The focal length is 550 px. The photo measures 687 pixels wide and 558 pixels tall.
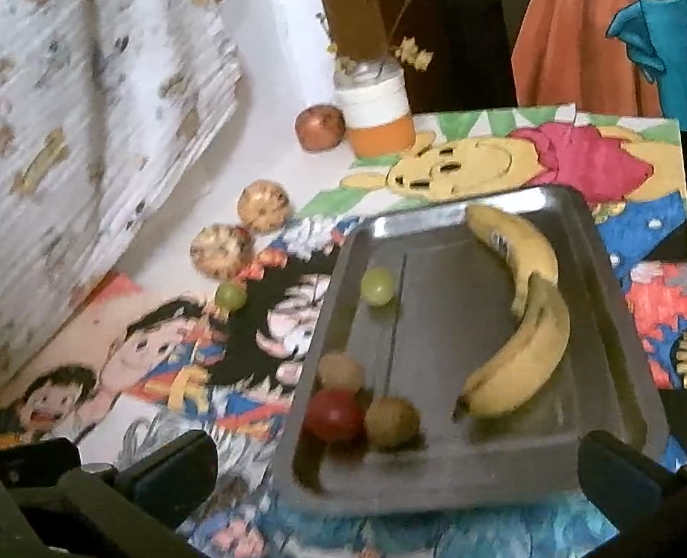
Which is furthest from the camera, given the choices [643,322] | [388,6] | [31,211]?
[388,6]

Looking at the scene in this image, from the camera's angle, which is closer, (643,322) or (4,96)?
(643,322)

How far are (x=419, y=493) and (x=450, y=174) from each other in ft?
1.276

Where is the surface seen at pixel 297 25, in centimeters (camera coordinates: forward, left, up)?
(71.6, 6.9, 35.0)

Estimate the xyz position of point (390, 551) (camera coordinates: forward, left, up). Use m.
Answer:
(0.242, -0.020, -0.129)

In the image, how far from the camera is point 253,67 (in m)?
0.682

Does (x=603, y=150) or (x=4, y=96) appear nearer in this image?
(x=4, y=96)

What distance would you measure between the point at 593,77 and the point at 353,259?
0.568 m

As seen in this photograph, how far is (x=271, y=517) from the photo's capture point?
0.898 ft

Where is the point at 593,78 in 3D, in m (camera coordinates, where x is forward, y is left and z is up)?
(0.769, -0.380, 0.317)

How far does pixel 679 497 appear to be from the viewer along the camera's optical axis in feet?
0.229

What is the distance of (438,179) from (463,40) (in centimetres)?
40.1

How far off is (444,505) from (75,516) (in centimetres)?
20.2

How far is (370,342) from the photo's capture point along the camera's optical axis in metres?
0.378

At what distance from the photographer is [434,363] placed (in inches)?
13.45

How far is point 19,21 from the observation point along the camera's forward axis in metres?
0.378

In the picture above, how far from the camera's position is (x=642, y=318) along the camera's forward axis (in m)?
0.316

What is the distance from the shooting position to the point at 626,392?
263mm

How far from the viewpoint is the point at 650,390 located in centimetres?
25.3

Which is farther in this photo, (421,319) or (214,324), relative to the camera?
(214,324)

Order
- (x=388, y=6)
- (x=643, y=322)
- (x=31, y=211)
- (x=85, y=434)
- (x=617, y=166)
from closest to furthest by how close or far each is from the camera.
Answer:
(x=643, y=322) → (x=85, y=434) → (x=31, y=211) → (x=617, y=166) → (x=388, y=6)

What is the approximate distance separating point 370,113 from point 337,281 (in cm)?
27.1

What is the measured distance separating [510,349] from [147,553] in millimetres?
256
